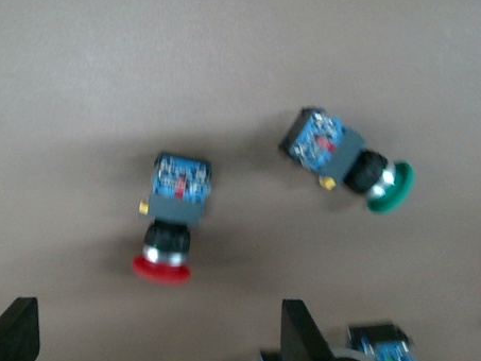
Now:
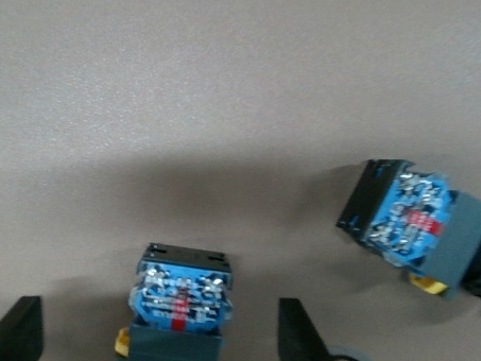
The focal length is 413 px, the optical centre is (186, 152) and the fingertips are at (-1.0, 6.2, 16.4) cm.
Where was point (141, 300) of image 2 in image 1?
[157, 181]
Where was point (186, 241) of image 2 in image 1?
[184, 152]
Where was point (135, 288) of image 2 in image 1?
[154, 173]
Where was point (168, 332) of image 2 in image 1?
[172, 199]
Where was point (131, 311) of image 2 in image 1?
[150, 186]
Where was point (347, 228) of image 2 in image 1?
[284, 148]
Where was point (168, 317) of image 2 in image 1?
[172, 191]
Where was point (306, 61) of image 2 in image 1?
[267, 41]
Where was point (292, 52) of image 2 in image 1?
[259, 34]
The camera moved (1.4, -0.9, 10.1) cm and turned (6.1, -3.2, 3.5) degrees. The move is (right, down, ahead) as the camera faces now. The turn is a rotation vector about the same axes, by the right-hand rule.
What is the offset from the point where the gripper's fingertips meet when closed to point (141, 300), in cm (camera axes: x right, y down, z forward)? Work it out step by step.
In image 1: (157, 181)
Lens distortion: small
Corrected for the turn = (157, 181) rotated by (-6.1, 3.2, -3.5) degrees = (183, 227)
Disparity in y = 227 - 300 = -73 px
Pixels from centre = 227 - 152 = 75 px
Depth = (focal length · move down - pixels from centre · move ahead) / disparity = (413 · (-0.9) - 75 · 10.1) / (-73) = (-371.7 - 757.5) / (-73) = -1129.2 / (-73) = 15.5 cm
Right of the camera = (x - centre x) · depth / focal length = (141 - 186) · 15.5 / 413 = -1.7 cm
Down from the camera = (y - centre y) · depth / focal length = (300 - 152) · 15.5 / 413 = 5.6 cm
From the fingertips = (right, down, depth) - fingertips = (-1.7, 5.6, 15.5) - (-1.0, 6.2, 16.4) = (-0.7, -0.6, -0.9) cm
Is that point where the fingertips would close? yes
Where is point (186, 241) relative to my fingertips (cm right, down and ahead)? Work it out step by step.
In image 1: (184, 152)
Lens distortion: small
Corrected for the turn = (184, 152) rotated by (-6.1, 3.2, -3.5) degrees = (209, 196)
Disparity in y = 196 - 241 = -45 px
Pixels from centre = 196 - 152 = 44 px
Depth = (focal length · move down - pixels from centre · move ahead) / disparity = (413 · (-0.9) - 44 · 10.1) / (-45) = (-371.7 - 444.4) / (-45) = -816.1 / (-45) = 18.1 cm
Right of the camera = (x - centre x) · depth / focal length = (186 - 186) · 18.1 / 413 = 0.0 cm
Down from the camera = (y - centre y) · depth / focal length = (241 - 152) · 18.1 / 413 = 3.9 cm
From the fingertips = (right, down, depth) - fingertips = (0.0, 3.9, 18.1) - (-1.0, 6.2, 16.4) = (1.0, -2.3, 1.7) cm
Is that point where the fingertips would close? no
